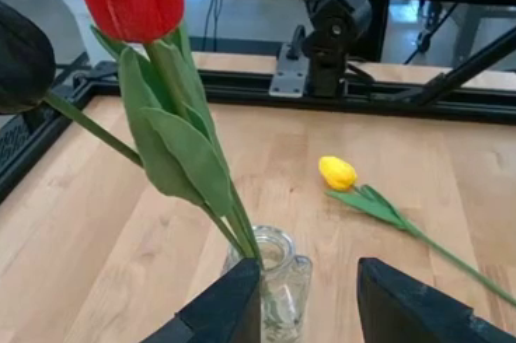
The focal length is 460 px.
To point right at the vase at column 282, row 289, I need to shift 0.00m left and 0.10m down.
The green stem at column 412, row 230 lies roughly 0.41m from the fingertips.
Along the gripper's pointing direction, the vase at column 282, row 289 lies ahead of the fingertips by 0.18m.
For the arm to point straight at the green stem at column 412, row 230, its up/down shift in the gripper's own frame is 0.14m down.
